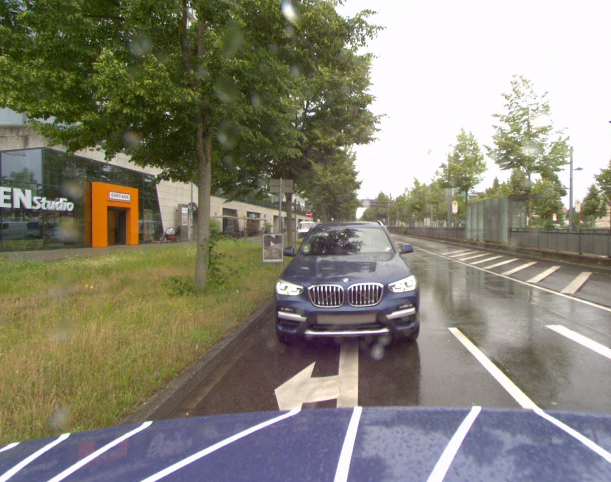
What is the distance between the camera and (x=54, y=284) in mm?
8901

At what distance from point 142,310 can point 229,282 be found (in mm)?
2807

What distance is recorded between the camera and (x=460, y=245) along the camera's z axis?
23664mm

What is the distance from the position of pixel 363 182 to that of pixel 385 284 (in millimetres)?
32641

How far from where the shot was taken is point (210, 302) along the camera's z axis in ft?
23.0

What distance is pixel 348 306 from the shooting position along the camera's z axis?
380 cm

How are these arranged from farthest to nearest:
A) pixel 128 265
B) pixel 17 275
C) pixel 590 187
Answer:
pixel 590 187, pixel 128 265, pixel 17 275

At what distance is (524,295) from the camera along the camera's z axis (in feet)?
24.8

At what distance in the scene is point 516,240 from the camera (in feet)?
53.4

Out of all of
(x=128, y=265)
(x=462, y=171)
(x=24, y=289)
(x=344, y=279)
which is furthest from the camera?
(x=462, y=171)

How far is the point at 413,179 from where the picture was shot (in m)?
44.9

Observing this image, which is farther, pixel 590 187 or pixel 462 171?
pixel 590 187

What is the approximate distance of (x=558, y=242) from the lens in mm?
12583

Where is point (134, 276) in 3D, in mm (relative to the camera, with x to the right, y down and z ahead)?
(-4345, 928, 10101)

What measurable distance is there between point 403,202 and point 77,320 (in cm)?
5254

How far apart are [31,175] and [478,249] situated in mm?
77300

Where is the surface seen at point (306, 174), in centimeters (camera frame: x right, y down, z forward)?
(25, -322, 1706)

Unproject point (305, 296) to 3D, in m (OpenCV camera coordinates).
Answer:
(0.04, 0.63, 4.10)

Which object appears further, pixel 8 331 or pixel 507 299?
pixel 507 299

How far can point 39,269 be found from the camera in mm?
11792

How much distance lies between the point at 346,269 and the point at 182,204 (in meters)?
32.2

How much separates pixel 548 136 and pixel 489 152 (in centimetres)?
254
